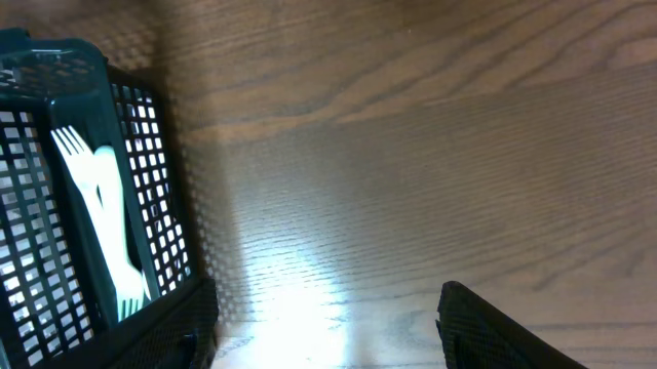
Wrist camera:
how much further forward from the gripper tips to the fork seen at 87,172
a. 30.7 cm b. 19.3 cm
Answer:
b
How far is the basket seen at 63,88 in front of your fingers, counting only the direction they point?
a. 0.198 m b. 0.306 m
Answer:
a
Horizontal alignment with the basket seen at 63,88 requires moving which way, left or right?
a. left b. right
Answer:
a
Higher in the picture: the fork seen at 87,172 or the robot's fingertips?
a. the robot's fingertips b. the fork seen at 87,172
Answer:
b
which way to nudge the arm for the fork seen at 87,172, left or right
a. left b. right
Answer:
a
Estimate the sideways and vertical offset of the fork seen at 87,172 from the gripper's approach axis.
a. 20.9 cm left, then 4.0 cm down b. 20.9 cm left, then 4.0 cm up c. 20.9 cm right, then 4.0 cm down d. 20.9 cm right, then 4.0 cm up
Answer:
a
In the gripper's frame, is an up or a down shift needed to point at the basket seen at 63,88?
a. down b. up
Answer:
b
